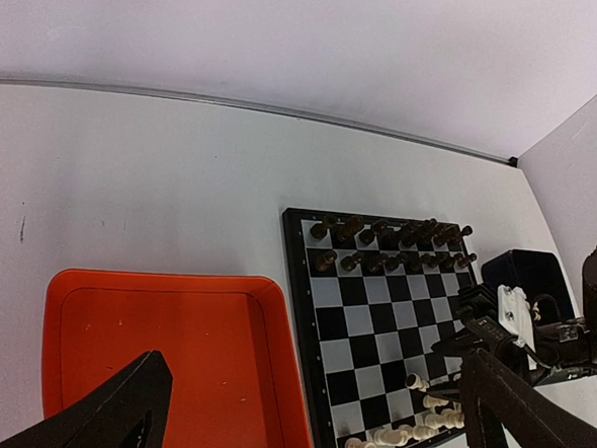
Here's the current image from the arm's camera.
Prompt: Left/right offset of the pawn at (325, 259) with respect to the end effector?
Response: 0.4 inches to the right.

Prompt: Given the gripper's current pointing direction, how far ahead of the fingertips is the pawn at (325, 259)?
Response: 8.6 inches.

Prompt: What's the lateral misalignment of the square at (358, 315) relative to the jaws?
Response: 1.8 inches to the right.

Prompt: After going 3 inches forward, am I still short of the square at (358, 315)? True or false?
Response: True.

